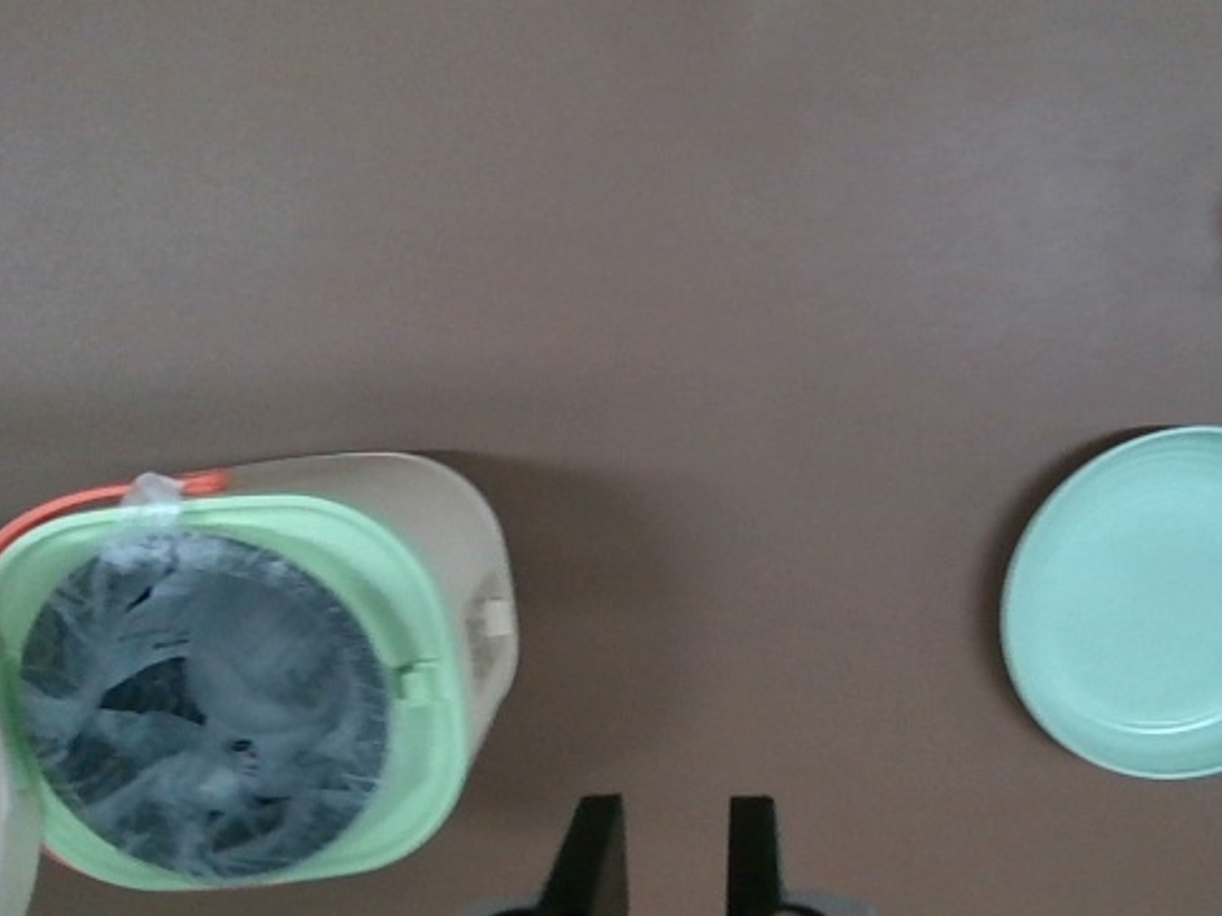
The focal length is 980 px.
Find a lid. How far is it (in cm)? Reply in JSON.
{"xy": [1192, 585], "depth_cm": 53.3}
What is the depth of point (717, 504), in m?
0.530
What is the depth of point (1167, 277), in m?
0.509
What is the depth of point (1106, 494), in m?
0.519
